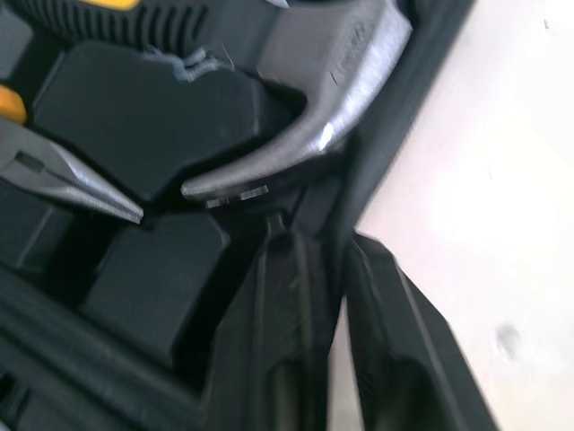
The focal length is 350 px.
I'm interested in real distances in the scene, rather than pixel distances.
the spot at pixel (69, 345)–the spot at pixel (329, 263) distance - 7.1 centimetres
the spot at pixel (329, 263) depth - 8.7 centimetres
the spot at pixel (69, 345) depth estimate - 9.1 centimetres
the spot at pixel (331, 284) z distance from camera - 8.6 centimetres
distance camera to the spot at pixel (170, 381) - 8.6 centimetres
